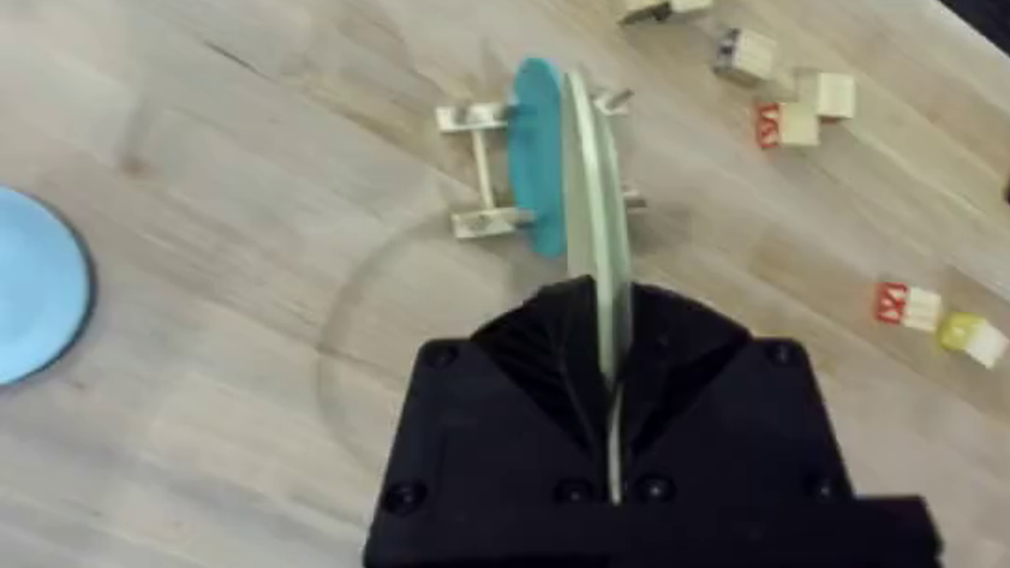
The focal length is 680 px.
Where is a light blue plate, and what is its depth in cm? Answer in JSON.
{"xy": [28, 288], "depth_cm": 38.1}
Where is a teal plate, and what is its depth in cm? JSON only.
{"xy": [538, 159], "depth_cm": 40.1}
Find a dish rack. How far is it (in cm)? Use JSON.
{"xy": [484, 167], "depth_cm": 44.3}
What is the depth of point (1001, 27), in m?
1.702
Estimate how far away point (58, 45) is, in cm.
38.6
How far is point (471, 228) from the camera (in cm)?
43.7
